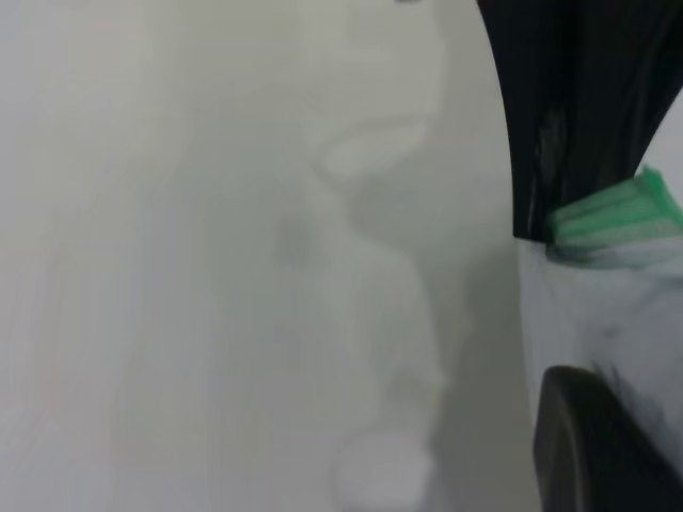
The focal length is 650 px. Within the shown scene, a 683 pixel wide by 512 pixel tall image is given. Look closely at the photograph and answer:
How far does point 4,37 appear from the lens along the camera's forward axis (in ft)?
1.139

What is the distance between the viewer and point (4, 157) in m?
0.322

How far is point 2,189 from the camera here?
31.7cm

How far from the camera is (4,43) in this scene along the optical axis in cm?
34.6
